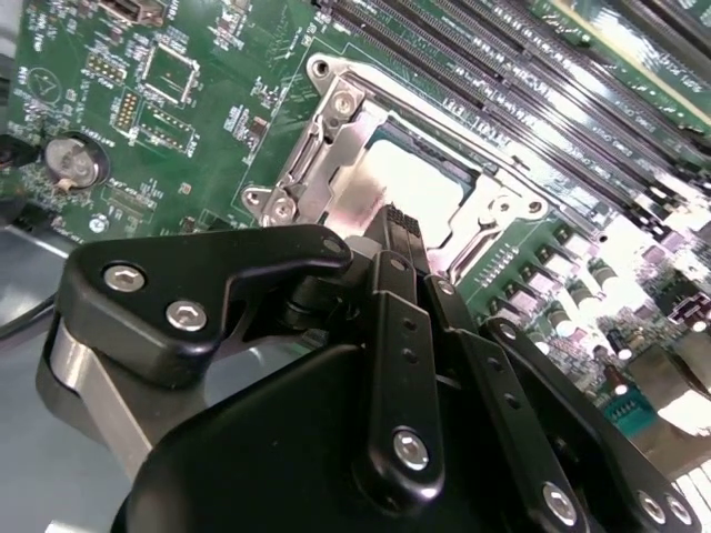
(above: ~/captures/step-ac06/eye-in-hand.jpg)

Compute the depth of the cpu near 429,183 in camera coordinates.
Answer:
15.8 centimeters.
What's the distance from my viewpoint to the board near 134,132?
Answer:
16.5 centimeters.
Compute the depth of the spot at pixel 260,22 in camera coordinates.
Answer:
14.3 centimeters.
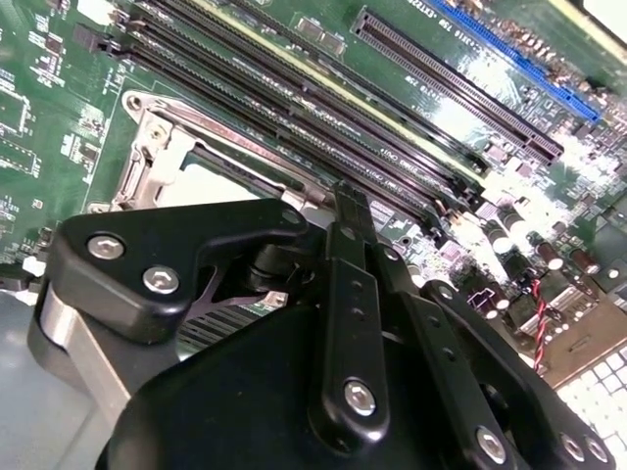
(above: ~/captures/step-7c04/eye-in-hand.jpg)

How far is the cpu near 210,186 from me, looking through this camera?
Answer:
15.6 centimeters.
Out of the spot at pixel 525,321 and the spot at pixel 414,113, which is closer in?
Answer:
The spot at pixel 414,113.
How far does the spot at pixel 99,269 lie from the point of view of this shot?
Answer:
6.8 centimeters.
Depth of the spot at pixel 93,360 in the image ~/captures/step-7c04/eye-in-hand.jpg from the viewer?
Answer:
6.9 centimeters.
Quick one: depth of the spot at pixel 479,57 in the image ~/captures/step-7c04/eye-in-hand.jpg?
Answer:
13.4 centimeters.
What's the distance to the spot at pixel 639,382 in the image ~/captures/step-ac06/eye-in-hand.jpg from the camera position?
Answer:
19.3 centimeters.
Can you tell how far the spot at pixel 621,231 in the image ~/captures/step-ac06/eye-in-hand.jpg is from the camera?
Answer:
17.0 centimeters.
